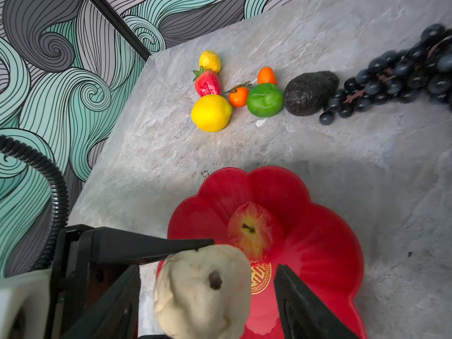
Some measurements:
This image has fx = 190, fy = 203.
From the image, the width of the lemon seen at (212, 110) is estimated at 7.3 centimeters.
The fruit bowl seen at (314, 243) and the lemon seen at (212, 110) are 25.8 centimeters apart.
